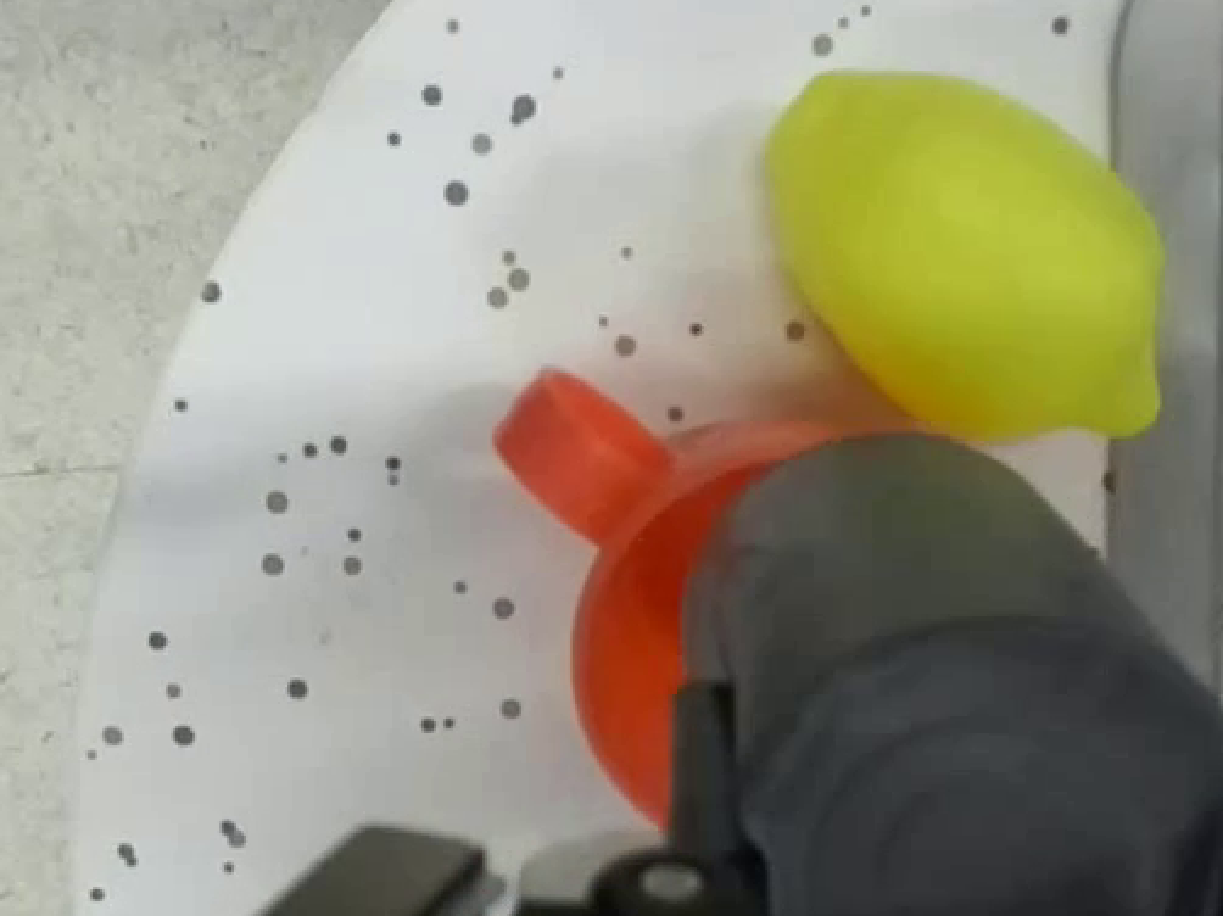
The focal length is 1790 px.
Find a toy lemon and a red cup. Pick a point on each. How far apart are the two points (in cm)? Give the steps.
Toy lemon: at (968, 235), depth ~ 21.4 cm
Red cup: at (644, 490), depth ~ 22.4 cm
Offset in the image plane ~ 4.9 cm
Depth offset = 22.4 - 21.4 = 1.0 cm
Distance = sqrt(offset in the image plane**2 + depth offset**2) = sqrt(4.9**2 + 1.0**2) = 5.0 cm
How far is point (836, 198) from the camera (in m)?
0.219
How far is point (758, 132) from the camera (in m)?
0.241
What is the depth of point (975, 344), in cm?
21.9
